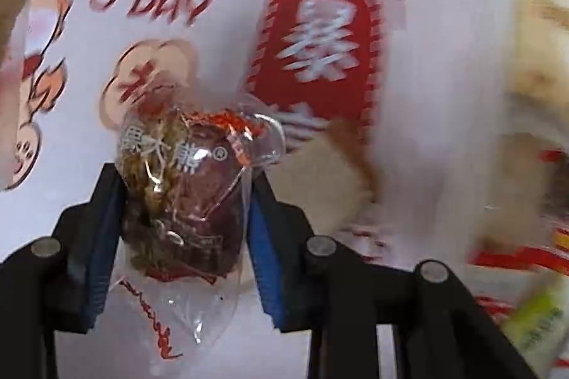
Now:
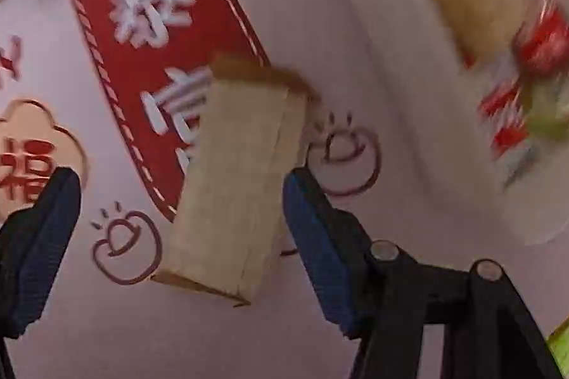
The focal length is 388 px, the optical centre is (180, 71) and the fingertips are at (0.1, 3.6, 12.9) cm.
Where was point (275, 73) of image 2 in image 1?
[363, 163]
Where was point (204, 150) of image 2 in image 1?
[281, 174]
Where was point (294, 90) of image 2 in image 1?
[366, 185]
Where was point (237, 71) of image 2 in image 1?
[342, 141]
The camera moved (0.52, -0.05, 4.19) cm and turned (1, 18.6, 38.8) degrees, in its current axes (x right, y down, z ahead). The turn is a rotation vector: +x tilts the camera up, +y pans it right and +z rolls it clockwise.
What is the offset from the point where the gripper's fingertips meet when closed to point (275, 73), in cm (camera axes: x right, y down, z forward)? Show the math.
Match in image 1: (363, 163)
Lens distortion: too large to triangulate
Depth ~ 20.0 cm
Right of the camera = (x - centre x) * depth / focal length = (275 - 180) * 20.0 / 388 = 4.9 cm
Down from the camera = (y - centre y) * depth / focal length = (73 - 71) * 20.0 / 388 = 0.1 cm
Offset = (right, down, depth) - fingertips = (4.9, 0.1, 20.0) - (0.1, 3.6, 12.9) = (4.8, -3.5, 7.1) cm
Between the fingers? no
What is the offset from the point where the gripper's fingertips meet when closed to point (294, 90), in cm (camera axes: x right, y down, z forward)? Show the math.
Match in image 1: (366, 185)
Lens distortion: too large to triangulate
Depth ~ 19.2 cm
Right of the camera ~ 5.8 cm
Down from the camera ~ 1.0 cm
Offset = (right, down, depth) - fingertips = (5.8, 1.0, 19.2) - (0.1, 3.6, 12.9) = (5.7, -2.6, 6.3) cm
Between the fingers? no
